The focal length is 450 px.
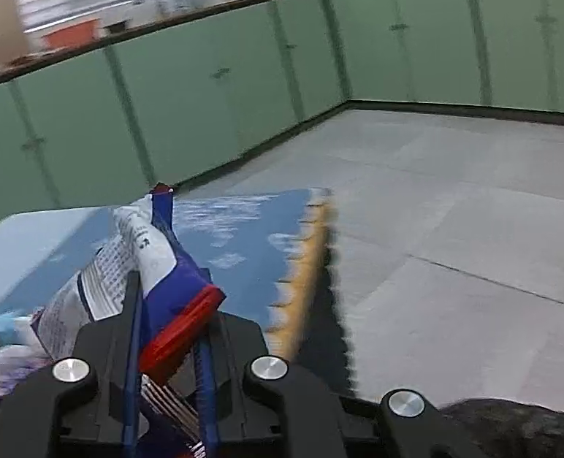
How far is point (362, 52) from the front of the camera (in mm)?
2424

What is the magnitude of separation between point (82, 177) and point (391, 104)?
1736mm

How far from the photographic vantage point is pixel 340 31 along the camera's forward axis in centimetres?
245.2

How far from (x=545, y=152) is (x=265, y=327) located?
5.586ft

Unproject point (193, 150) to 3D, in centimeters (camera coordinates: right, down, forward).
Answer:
(-40.7, -36.3, 201.8)

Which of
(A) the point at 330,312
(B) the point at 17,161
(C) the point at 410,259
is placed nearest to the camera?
(A) the point at 330,312

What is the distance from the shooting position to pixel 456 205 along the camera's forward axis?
1446 mm

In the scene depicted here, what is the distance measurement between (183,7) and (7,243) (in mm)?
2188

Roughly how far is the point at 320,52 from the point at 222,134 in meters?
0.842

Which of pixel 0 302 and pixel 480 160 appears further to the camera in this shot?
pixel 480 160

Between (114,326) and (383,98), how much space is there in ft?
8.497

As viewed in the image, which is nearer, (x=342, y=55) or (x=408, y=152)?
(x=408, y=152)

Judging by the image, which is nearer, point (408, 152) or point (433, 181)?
point (433, 181)

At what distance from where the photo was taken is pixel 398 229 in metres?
1.407

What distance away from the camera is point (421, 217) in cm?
144.2

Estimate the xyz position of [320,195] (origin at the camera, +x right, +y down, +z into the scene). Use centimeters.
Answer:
(4.8, -4.1, 56.2)

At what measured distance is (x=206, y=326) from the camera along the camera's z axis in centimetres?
10.3

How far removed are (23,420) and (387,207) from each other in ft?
5.084

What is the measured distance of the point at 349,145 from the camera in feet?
7.075

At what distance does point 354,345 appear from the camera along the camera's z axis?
3.345ft

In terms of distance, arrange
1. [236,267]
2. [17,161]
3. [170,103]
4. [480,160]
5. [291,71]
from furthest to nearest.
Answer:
1. [291,71]
2. [170,103]
3. [480,160]
4. [17,161]
5. [236,267]

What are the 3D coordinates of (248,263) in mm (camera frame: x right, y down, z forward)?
(-32, 34, 443)

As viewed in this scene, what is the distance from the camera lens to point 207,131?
2042mm
